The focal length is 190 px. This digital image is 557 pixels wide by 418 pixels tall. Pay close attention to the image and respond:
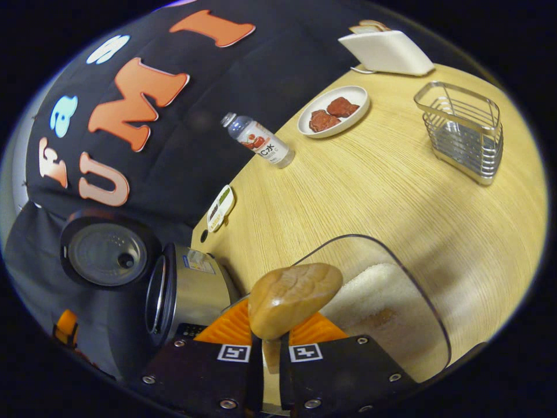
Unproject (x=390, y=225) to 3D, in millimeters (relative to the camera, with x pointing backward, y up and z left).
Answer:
(-199, -22, -138)

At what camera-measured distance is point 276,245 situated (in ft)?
1.114

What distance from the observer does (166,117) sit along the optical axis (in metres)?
0.476

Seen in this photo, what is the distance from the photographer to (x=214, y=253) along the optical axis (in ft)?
1.729

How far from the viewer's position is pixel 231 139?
23.98 inches

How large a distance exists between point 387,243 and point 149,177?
0.800 m

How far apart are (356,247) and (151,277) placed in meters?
0.423

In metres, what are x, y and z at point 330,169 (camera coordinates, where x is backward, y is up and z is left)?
(-0.328, 0.082, -0.096)

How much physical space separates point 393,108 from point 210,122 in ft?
1.799

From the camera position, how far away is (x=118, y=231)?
0.265 m

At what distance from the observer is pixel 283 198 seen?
1.300ft

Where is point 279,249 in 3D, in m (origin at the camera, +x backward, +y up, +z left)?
(-0.328, -0.082, -0.003)

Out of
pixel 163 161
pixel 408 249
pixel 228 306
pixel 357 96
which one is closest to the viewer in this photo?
pixel 408 249

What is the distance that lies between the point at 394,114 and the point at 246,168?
516 millimetres

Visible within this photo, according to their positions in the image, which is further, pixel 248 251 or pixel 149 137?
pixel 149 137

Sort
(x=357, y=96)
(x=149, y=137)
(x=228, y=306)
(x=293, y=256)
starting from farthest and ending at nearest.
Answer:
(x=149, y=137) → (x=357, y=96) → (x=293, y=256) → (x=228, y=306)

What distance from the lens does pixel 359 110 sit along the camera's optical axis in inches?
11.31

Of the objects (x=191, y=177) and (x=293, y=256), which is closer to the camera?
(x=293, y=256)

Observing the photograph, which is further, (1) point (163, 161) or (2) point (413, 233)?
(1) point (163, 161)

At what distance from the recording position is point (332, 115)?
380 millimetres

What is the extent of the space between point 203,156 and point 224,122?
0.326m

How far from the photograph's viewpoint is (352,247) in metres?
0.220

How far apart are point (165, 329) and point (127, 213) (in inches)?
31.85
